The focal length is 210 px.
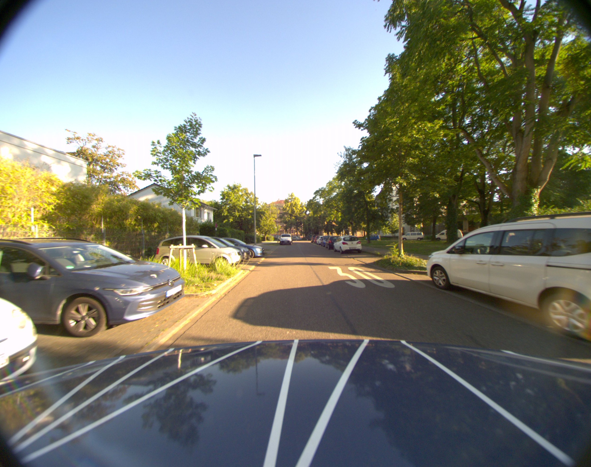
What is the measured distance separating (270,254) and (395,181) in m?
12.5

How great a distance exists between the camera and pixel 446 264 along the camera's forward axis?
548cm

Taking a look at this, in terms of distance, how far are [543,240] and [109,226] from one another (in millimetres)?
14872

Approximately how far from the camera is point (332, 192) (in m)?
40.1

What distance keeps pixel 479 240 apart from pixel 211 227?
22.8m

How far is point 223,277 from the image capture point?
7191mm

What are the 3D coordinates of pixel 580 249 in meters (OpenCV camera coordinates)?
(4.09, 0.20, 2.99)

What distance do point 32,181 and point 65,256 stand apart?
617 cm

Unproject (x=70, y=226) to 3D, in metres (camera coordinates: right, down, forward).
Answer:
(-9.11, -0.37, 8.36)

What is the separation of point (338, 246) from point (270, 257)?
234 inches

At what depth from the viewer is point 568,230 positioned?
3178 mm

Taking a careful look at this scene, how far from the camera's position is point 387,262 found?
9955 mm

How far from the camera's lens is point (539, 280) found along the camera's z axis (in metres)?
3.36

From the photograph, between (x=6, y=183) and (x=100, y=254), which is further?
(x=6, y=183)

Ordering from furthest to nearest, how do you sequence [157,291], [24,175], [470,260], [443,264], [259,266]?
[259,266], [24,175], [443,264], [470,260], [157,291]

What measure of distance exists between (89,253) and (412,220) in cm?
3569

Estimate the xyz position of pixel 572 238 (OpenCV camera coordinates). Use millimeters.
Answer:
(4121, 34, 3100)

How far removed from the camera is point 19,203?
6.91 metres

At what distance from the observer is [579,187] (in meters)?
17.8

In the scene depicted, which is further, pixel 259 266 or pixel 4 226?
pixel 259 266

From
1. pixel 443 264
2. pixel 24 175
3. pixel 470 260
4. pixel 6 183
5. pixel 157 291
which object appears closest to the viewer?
pixel 157 291

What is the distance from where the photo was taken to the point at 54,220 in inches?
306

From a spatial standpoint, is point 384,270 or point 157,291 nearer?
point 157,291
